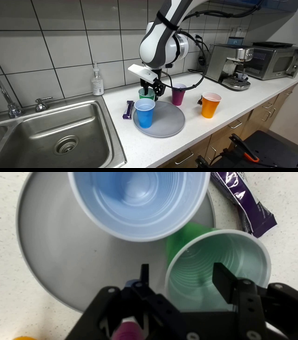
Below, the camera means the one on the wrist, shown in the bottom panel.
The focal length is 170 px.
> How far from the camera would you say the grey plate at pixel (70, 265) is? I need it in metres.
0.251 m.
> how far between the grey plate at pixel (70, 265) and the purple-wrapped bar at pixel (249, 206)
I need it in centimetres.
25.9 cm.
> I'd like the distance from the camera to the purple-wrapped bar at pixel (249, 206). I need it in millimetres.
218 mm.
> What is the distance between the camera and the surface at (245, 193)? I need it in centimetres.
21.3 cm.
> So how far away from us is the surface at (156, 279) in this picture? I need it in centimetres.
27.5 cm.
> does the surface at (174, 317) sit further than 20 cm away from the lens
No.
